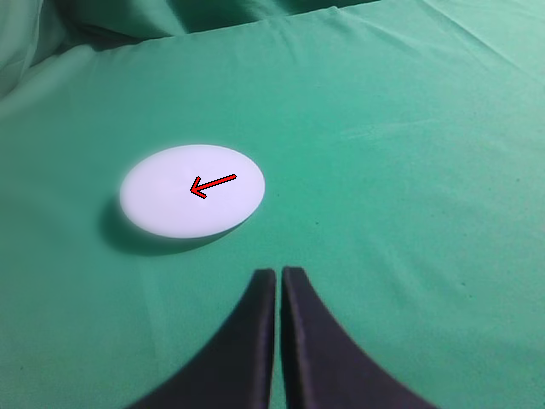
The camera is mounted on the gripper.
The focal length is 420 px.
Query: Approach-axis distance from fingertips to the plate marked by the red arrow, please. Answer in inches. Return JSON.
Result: {"estimate_in": 8.6}
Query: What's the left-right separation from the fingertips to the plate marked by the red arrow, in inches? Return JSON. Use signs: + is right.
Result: {"right_in": -2.8}
